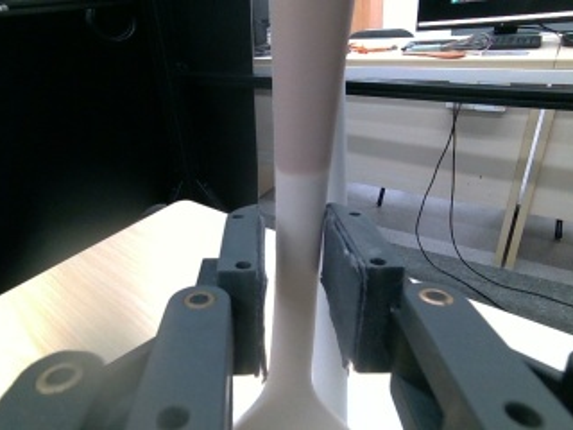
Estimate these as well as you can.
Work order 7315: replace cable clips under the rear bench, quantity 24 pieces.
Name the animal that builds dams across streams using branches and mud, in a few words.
the beaver

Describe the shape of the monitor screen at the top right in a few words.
flat and rectangular

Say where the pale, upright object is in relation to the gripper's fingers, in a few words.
between the two fingers

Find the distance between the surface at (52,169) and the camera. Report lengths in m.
roughly 1.181 meters

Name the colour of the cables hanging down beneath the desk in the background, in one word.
black

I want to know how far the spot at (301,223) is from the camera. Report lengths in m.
roughly 0.093 meters

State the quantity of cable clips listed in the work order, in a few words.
24 pieces

